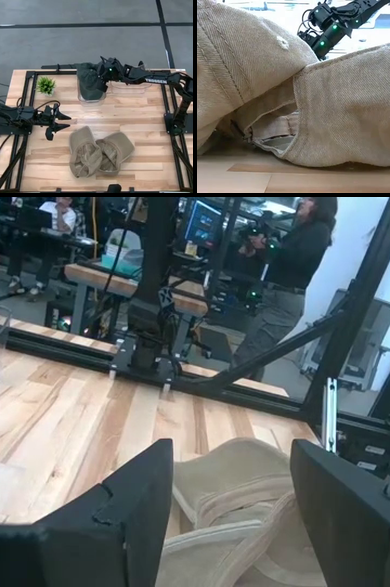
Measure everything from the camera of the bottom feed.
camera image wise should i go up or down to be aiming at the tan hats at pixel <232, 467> Down.
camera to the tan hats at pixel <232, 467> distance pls Roughly 0.46 m.
